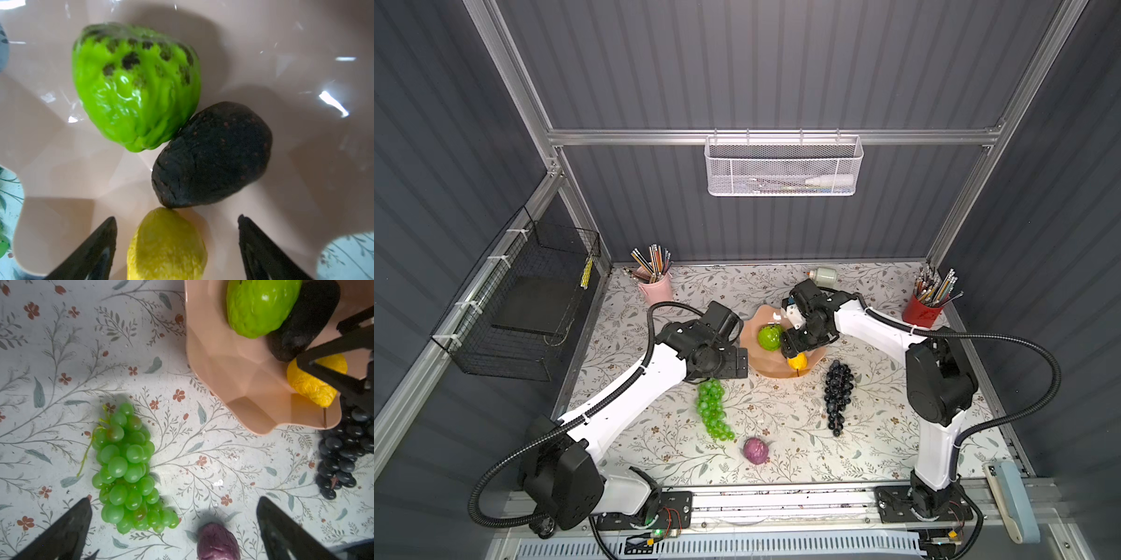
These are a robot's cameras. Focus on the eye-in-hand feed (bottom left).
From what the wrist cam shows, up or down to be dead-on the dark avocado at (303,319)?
Head up to aim at the dark avocado at (303,319).
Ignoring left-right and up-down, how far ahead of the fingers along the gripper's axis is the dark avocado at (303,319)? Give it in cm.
14.5 cm forward.
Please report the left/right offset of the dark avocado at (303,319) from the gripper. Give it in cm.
Close to 14.5 cm to the right.
